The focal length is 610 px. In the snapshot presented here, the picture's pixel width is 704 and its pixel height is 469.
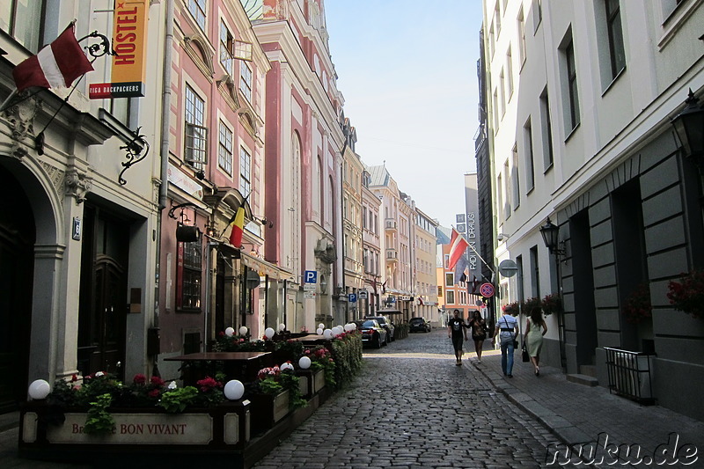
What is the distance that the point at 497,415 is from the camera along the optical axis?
961 centimetres

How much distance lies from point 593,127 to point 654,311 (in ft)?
14.4

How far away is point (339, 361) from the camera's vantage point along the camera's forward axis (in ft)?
41.8

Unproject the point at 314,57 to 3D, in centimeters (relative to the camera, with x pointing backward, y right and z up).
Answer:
(-3506, -215, 1015)

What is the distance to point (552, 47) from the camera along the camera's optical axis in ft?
49.2

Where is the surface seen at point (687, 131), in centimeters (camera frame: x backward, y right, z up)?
(-638, 350, 107)

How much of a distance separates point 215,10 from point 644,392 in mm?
14810

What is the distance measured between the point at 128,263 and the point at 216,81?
285 inches

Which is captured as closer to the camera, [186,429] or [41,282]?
[186,429]

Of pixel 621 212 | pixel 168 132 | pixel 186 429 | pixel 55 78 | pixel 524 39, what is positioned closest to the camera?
pixel 186 429

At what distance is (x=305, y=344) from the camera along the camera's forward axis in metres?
13.0

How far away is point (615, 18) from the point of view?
1110 cm

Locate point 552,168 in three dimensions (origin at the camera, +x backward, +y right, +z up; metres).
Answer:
(-15.90, 5.21, 1.72)

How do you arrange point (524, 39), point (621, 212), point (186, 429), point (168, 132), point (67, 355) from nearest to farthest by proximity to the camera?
point (186, 429)
point (67, 355)
point (621, 212)
point (168, 132)
point (524, 39)

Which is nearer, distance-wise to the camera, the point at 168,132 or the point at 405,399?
the point at 405,399

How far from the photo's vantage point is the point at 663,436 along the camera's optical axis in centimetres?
691

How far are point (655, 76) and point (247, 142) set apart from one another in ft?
48.7

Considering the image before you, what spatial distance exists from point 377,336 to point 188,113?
55.2 ft

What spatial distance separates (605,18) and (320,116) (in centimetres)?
2516

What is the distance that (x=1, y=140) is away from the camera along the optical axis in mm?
7504

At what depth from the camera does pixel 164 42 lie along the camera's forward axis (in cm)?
1373

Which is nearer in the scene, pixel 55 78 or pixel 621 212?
pixel 55 78

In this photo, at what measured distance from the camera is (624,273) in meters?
10.7
